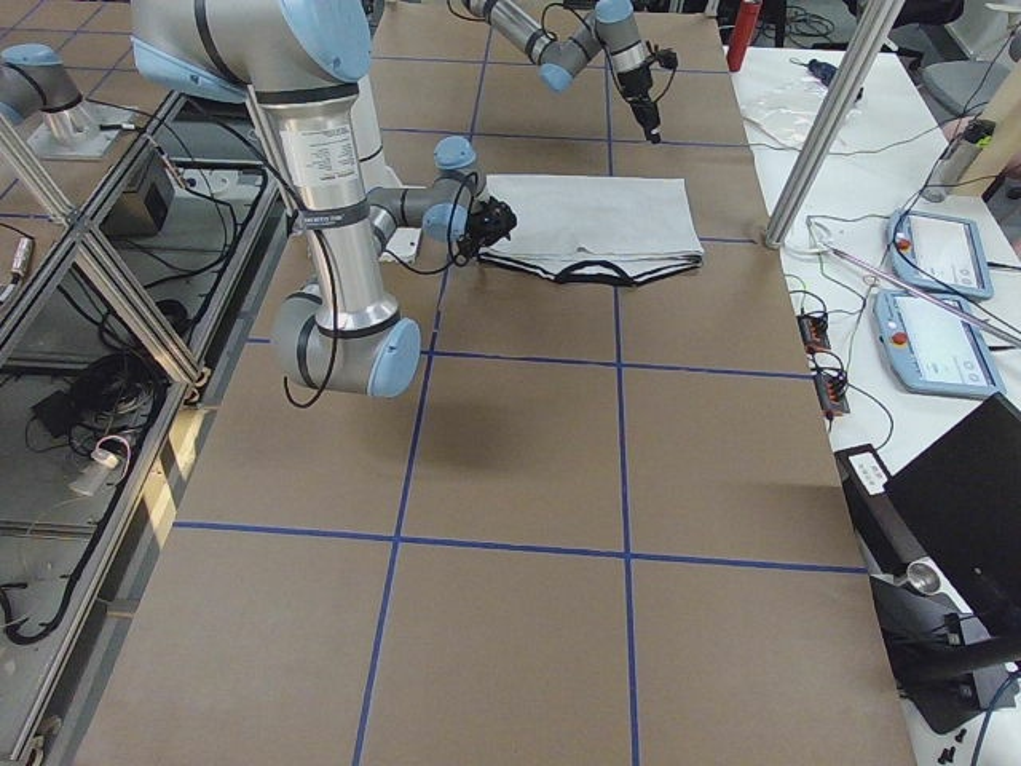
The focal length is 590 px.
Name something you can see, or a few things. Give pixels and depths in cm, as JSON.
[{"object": "red cylinder bottle", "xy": [747, 24], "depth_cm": 199.6}, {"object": "aluminium frame post", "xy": [878, 26], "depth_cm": 101.3}, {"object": "black laptop", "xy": [940, 540], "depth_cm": 93.7}]
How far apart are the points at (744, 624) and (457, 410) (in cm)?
62.4
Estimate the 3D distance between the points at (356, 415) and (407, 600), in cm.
37.7
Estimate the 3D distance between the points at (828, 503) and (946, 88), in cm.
259.4
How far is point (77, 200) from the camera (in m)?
1.566
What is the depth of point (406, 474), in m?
1.092
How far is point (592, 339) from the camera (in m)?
1.277
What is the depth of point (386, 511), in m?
1.052
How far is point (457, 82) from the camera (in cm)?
187.5
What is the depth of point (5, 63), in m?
1.505
